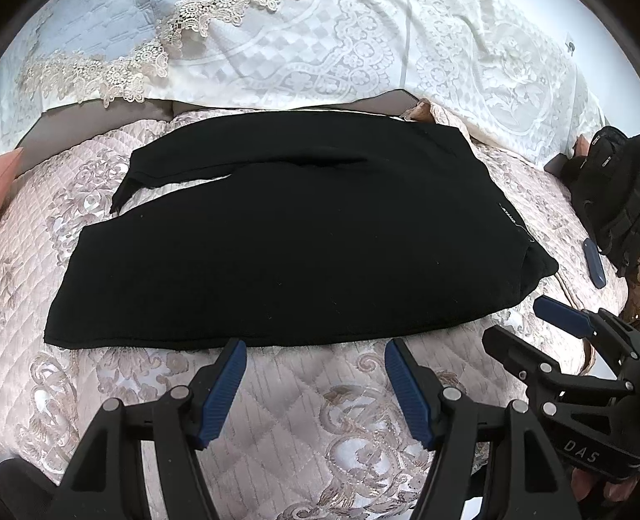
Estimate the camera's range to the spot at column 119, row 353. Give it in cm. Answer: 13.1 cm
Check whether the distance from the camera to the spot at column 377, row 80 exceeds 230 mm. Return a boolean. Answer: True
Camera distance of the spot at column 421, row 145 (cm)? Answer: 35.4 cm
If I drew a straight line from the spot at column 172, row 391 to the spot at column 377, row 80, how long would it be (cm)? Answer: 55.1 cm
